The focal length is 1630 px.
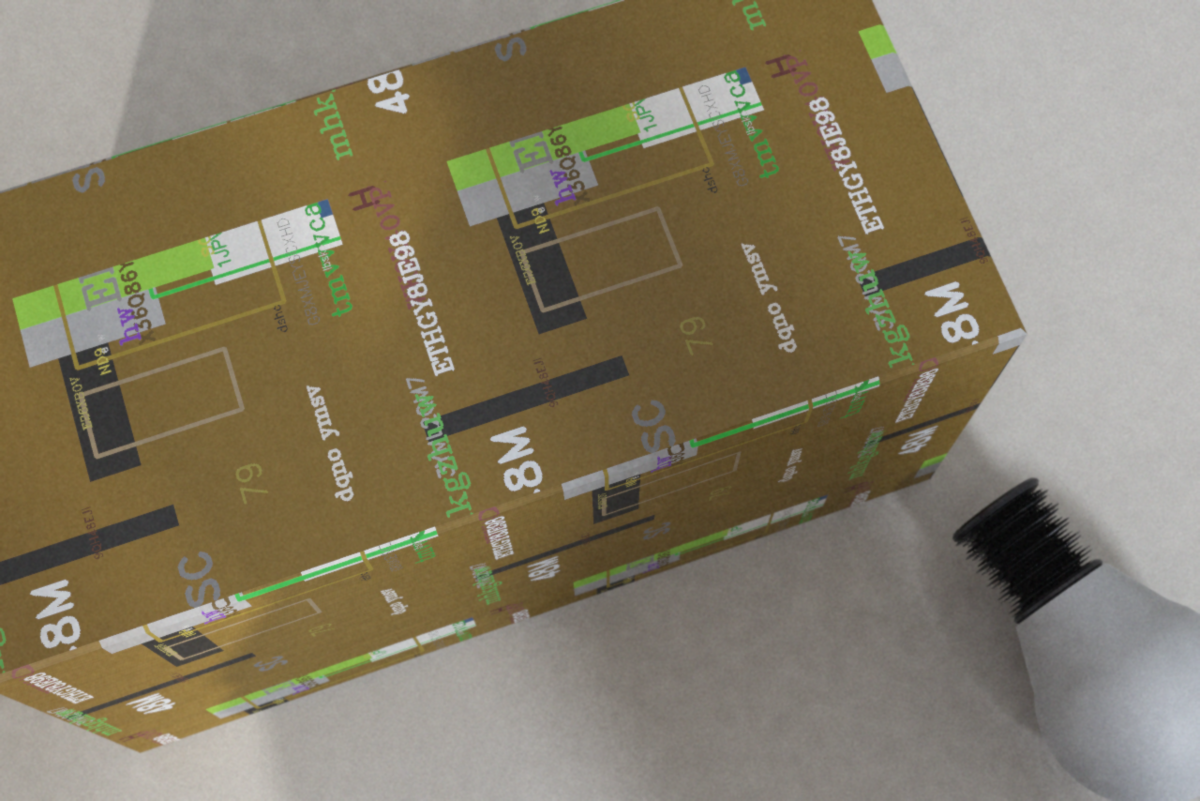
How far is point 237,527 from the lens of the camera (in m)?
0.20

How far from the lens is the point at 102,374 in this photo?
20.8 centimetres

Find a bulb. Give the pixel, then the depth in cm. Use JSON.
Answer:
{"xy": [1096, 654], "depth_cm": 23.9}

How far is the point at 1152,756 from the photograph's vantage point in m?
0.23

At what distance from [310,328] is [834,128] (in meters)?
0.07

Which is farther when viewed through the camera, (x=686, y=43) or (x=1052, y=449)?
(x=1052, y=449)

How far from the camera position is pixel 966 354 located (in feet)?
0.69

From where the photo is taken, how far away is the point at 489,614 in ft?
0.84

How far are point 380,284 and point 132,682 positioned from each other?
63 mm

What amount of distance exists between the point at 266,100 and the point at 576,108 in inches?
3.91

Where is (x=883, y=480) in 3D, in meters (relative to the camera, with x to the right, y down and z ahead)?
(0.046, 0.013, 0.263)

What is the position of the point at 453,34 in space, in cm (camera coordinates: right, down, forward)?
(-2.7, -6.8, 30.4)

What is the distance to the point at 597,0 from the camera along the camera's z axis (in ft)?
1.00

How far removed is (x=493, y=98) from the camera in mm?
221

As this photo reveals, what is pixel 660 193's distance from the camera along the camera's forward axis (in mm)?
216

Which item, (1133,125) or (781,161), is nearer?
(781,161)

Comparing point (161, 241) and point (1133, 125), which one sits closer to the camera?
point (161, 241)

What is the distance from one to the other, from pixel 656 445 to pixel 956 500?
3.46 inches
